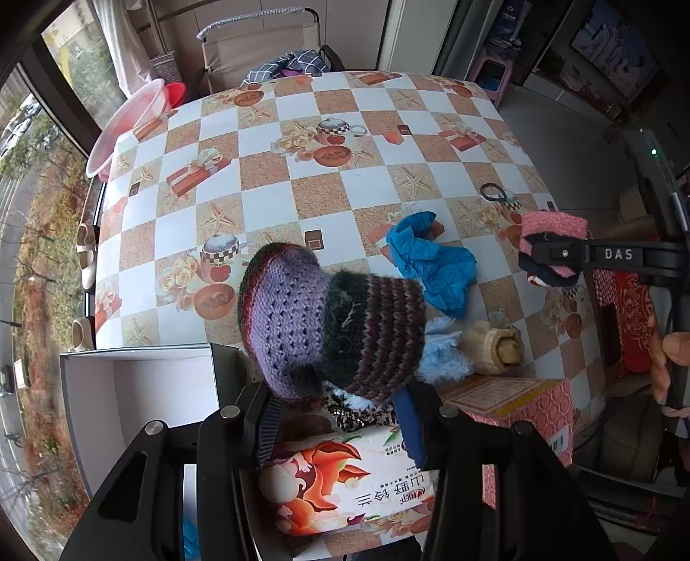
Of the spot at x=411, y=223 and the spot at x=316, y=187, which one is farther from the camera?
spot at x=316, y=187
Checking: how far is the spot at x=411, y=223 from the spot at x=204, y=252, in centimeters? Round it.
24
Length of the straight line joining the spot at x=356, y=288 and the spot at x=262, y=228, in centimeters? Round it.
25
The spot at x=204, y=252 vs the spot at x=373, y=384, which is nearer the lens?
spot at x=373, y=384
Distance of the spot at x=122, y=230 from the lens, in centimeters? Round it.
29
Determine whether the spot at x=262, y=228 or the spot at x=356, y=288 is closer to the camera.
spot at x=356, y=288
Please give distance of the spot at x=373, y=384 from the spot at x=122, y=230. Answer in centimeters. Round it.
41
